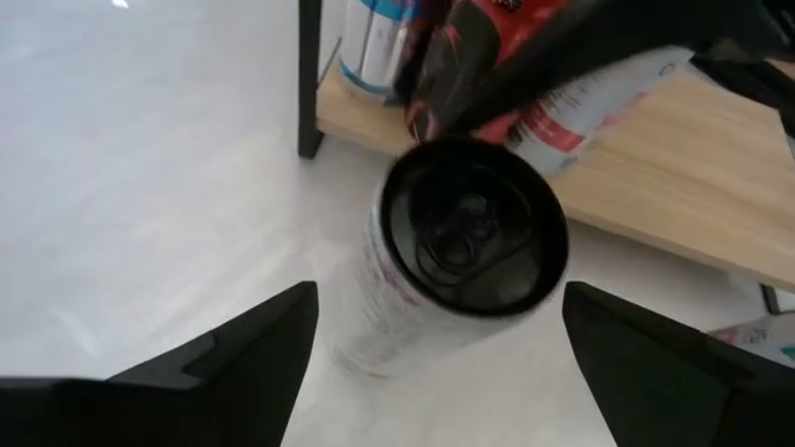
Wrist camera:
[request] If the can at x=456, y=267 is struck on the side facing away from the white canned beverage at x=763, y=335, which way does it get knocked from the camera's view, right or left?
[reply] right
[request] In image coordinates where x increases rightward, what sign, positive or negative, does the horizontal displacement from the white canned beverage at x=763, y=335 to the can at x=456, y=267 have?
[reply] negative
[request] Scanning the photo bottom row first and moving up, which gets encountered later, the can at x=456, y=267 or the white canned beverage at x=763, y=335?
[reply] the can
